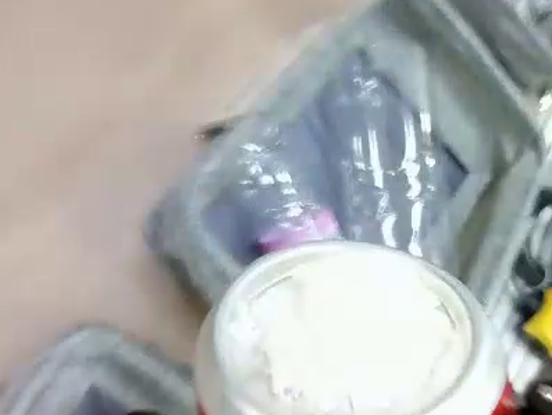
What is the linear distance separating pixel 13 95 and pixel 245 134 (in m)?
0.204

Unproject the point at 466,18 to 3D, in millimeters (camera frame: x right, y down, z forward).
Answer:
(191, -197, 469)

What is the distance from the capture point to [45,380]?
0.260m

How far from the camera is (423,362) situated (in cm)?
8.9

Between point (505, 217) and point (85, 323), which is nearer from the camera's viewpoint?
point (85, 323)

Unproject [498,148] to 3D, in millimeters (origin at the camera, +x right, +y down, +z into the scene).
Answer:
(214, -60, 453)

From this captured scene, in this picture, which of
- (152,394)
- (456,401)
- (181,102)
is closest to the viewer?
(456,401)

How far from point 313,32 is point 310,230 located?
20.2cm

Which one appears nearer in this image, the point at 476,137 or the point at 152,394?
the point at 152,394

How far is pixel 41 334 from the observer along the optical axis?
32.7 cm

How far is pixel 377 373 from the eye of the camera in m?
0.087

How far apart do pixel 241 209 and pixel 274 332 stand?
25.6 cm

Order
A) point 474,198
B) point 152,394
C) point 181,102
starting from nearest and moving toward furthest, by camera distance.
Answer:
point 152,394
point 181,102
point 474,198

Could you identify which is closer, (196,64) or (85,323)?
(85,323)

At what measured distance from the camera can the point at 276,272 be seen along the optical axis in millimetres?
108

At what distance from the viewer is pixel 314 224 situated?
1.165 ft

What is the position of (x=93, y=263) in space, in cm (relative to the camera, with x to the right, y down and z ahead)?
(-13.3, 3.9, 35.0)

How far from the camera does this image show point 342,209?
1.344 ft

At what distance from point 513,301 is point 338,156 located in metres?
0.387

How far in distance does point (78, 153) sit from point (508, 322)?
22.36 inches

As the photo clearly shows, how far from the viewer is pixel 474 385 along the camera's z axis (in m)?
0.085

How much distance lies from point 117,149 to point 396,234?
0.239m

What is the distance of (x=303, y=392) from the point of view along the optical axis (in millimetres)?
85
